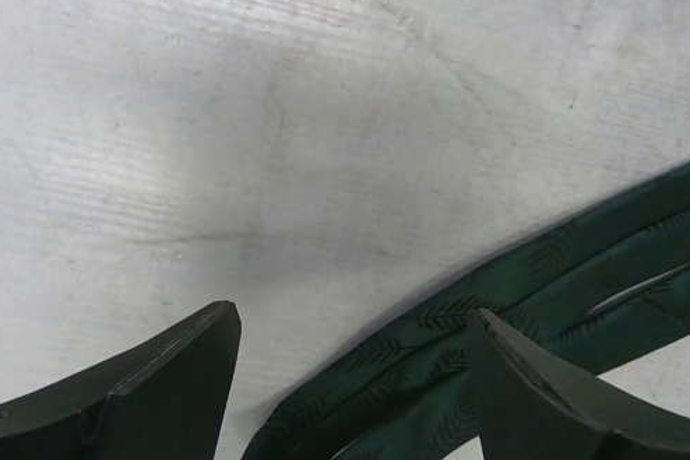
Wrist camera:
How far forward of the tool tip is the dark green leaf-printed fabric necktie, along the tool axis? (Unit: centimetres) Reply in plain English. -> The forward distance from the fingertips along the gripper's pointing direction to the dark green leaf-printed fabric necktie is 6.5 cm.
Which way must you shift to be aligned with the dark green leaf-printed fabric necktie: left or right? Reply in plain English. -> The lateral correction needed for the dark green leaf-printed fabric necktie is to the right.
